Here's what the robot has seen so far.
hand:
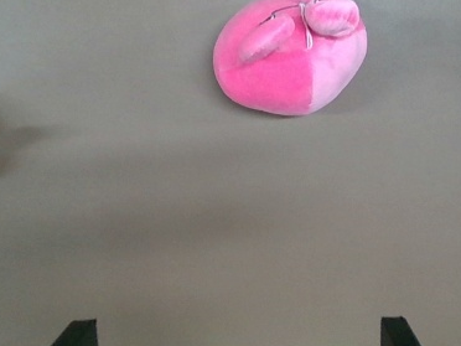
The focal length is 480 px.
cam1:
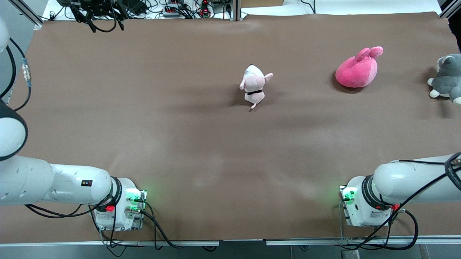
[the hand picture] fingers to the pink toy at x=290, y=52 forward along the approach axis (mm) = 398
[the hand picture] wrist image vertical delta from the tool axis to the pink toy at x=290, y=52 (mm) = up 126
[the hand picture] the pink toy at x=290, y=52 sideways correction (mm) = right 36
